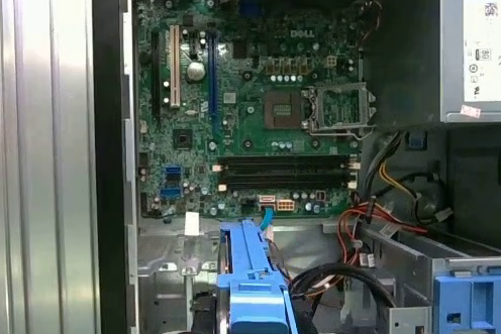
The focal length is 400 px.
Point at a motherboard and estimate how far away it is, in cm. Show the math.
Position in the image: (254, 102)
Endpoints: (252, 9), (255, 213)
Apparent size = sqrt((255 - 252)^2 + (213 - 9)^2) = 204 px
Physical size: about 22.3 cm
Depth = focal length * physical size / apparent size = 400 * 22.3 / 204 = 43.7 cm
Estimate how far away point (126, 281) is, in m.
0.286
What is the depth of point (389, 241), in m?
0.367
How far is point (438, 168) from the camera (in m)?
0.459
